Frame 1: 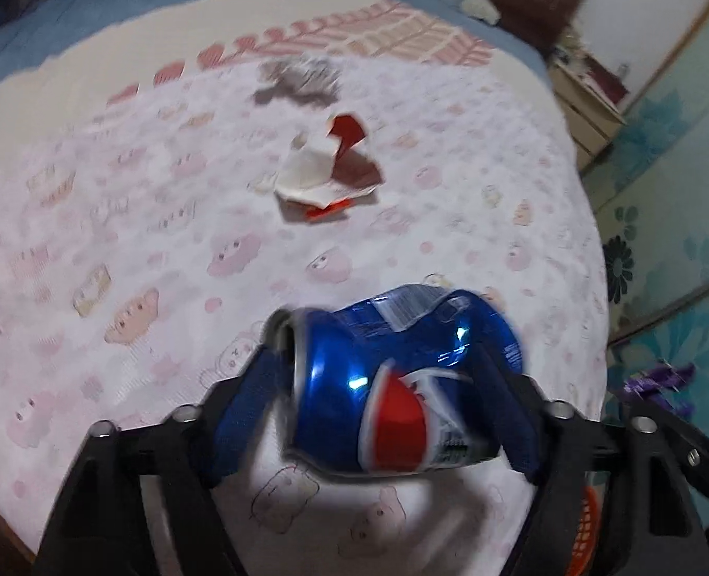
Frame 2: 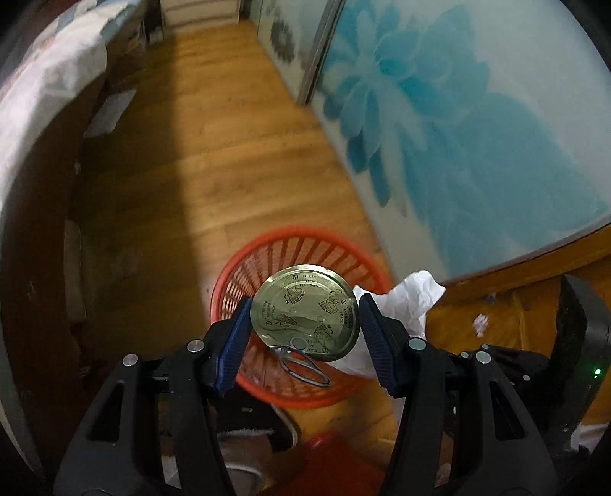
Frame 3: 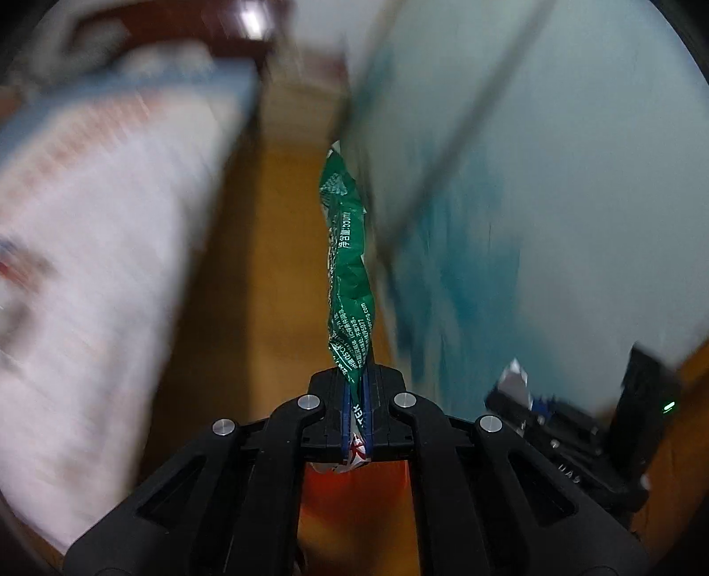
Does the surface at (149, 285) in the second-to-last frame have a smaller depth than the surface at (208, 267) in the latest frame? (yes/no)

yes

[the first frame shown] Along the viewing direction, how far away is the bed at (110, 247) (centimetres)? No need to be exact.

15

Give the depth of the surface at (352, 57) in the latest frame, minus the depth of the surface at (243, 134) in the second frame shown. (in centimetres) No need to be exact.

71

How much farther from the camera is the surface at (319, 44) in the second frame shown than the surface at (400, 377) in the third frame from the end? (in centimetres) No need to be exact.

40

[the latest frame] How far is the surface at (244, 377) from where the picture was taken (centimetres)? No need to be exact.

70

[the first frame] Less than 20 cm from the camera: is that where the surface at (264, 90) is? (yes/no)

no

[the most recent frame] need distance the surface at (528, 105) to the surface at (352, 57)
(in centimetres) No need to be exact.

153

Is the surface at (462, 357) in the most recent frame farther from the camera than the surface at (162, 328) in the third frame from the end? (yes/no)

yes

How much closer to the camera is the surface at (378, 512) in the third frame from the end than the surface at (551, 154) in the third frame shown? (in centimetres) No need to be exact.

30

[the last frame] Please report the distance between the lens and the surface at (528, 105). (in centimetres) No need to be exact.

45

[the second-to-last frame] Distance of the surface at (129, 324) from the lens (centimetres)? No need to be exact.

45

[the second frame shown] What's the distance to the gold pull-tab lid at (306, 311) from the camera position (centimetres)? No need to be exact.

11

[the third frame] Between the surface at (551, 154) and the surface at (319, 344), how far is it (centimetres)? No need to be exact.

83

